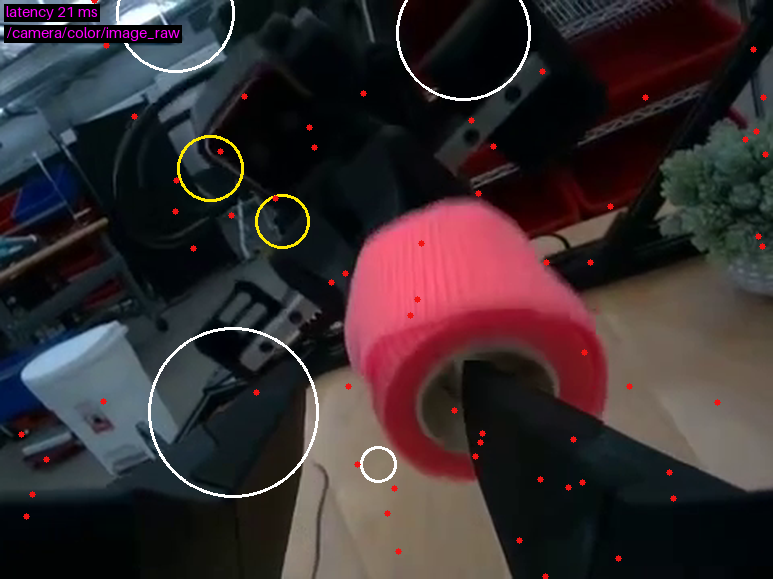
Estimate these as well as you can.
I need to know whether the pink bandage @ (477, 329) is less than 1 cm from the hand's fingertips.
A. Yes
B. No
B

